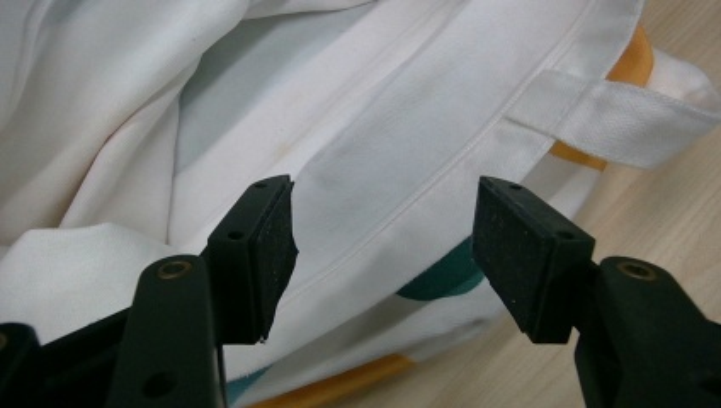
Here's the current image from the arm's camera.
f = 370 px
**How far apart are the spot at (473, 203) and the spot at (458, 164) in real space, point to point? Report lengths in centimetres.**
Approximately 1.9 centimetres

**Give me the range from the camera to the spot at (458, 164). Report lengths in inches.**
Approximately 5.6 inches

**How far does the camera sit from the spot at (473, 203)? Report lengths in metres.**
Approximately 0.131 metres

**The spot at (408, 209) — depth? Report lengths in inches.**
Approximately 5.6 inches

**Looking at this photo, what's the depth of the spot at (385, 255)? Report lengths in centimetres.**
Approximately 13.6 centimetres

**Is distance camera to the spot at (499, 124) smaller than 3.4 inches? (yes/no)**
No

